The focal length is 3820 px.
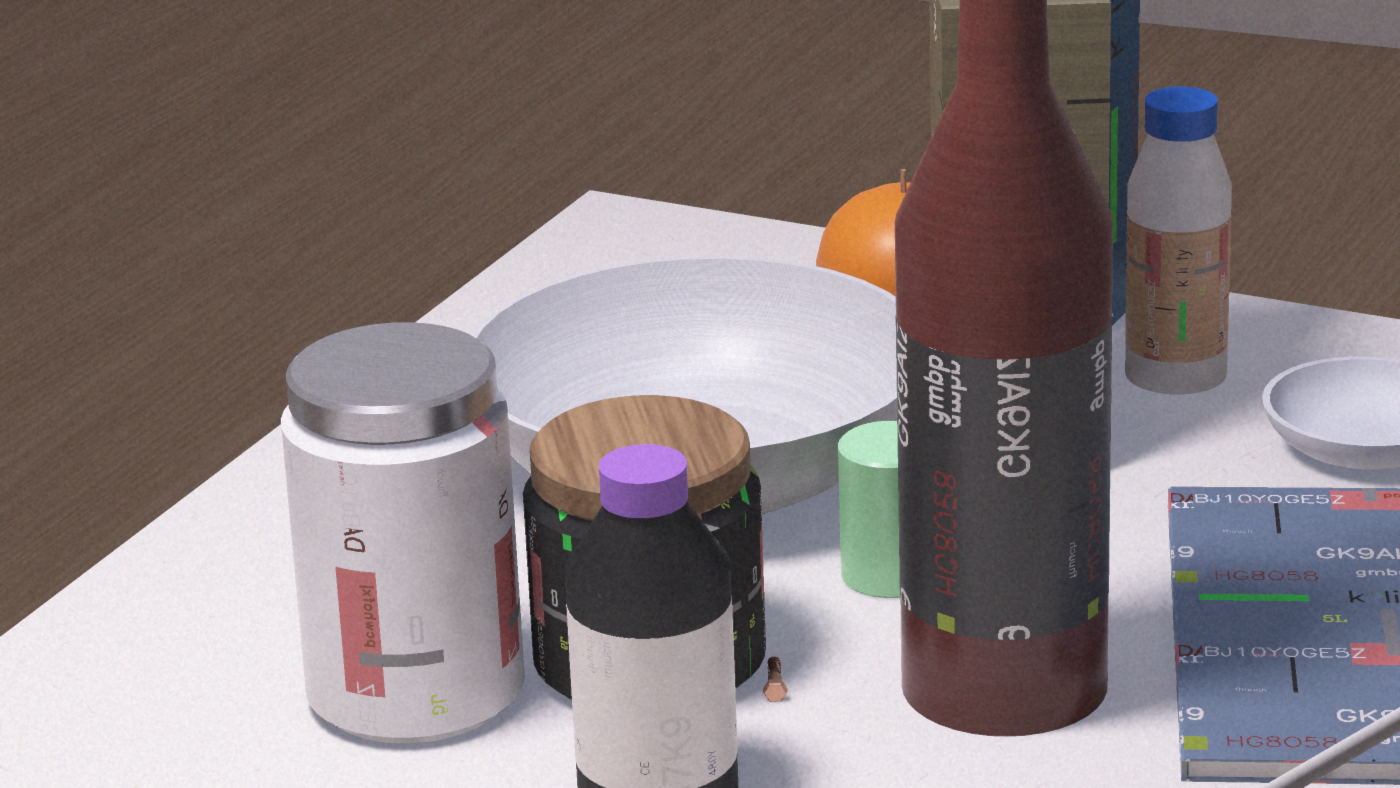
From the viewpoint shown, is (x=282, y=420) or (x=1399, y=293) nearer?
(x=282, y=420)

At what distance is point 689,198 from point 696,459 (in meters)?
2.718

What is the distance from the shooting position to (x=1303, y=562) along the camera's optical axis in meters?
1.468

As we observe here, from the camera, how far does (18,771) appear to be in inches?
54.31

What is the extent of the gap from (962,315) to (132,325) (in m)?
2.612

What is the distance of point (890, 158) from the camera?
13.671ft

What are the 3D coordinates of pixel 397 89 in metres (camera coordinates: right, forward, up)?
(-0.350, 4.413, 0.352)

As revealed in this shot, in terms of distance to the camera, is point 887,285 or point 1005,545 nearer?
point 1005,545

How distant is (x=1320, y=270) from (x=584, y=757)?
8.603 ft

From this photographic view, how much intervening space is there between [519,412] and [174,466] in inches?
78.98

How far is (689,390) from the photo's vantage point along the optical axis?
5.331 feet

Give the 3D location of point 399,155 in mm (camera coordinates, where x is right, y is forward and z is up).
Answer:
(-333, 4227, 264)

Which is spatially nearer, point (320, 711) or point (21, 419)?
point (320, 711)

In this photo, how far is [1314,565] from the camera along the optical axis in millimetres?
1466

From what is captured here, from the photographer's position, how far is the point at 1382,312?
3757 millimetres

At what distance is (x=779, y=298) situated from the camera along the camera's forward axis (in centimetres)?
163.0

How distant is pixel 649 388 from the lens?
5.328 feet

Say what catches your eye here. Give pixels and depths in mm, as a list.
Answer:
- bottle (1178,248): 1599 mm
